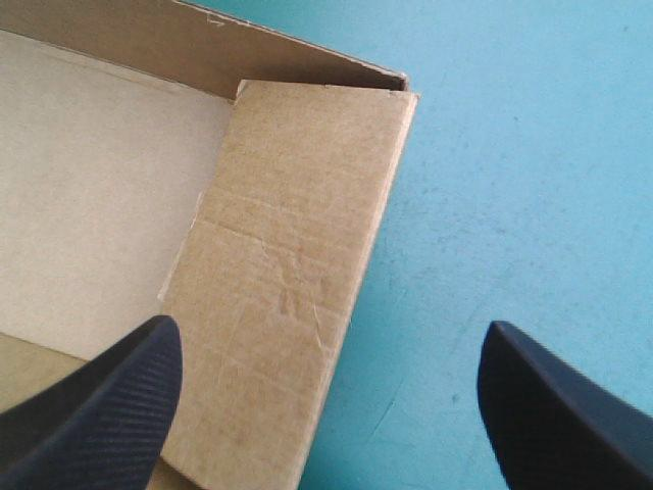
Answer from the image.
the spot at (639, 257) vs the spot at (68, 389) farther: spot at (639, 257)
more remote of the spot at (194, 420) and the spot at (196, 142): spot at (196, 142)
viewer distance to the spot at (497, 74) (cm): 31.1
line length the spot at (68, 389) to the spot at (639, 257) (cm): 31.1
